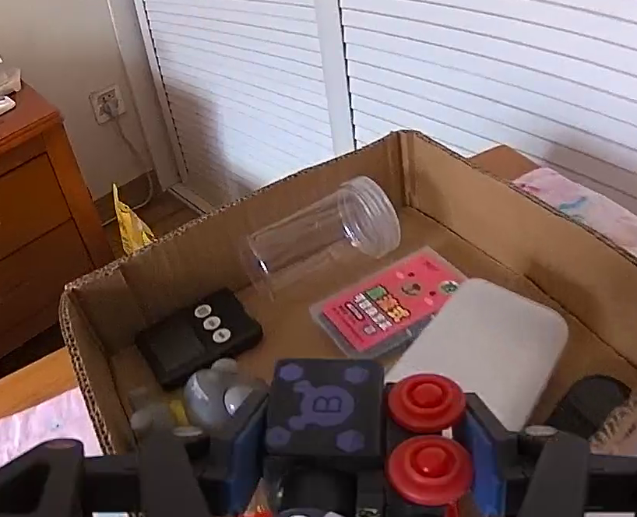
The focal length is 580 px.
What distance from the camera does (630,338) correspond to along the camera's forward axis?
10.58 inches

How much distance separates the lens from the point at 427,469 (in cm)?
11.9

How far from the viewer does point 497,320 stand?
0.261 metres

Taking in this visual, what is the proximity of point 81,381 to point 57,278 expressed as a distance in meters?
0.933

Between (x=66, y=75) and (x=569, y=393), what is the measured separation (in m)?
1.380

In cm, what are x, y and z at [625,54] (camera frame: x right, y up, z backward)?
(27.0, 18.4, -44.3)

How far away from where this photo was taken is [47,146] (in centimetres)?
95.5

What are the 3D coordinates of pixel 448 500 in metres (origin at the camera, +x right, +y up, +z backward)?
(0.027, -0.052, -0.116)

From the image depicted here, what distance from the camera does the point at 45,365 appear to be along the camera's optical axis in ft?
1.202

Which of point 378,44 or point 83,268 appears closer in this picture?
point 378,44

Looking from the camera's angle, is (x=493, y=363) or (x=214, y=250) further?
(x=214, y=250)

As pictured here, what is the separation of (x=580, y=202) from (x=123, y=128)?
130.8 cm

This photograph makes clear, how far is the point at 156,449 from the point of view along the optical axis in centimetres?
9.3

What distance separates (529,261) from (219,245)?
7.33 inches

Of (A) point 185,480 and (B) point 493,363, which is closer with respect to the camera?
(A) point 185,480

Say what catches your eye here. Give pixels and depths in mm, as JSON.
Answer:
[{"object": "cardboard box", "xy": [554, 220], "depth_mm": 290}]

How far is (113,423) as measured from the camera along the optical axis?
255 millimetres

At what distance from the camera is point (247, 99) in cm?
109.7
